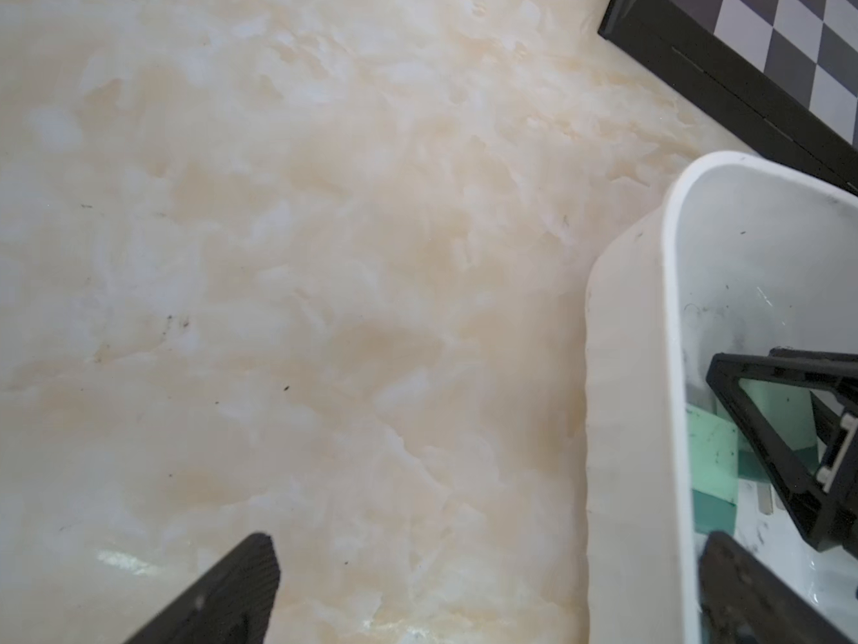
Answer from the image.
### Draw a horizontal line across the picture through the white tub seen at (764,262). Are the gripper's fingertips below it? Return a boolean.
true

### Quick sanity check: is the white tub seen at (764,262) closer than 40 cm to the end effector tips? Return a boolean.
true

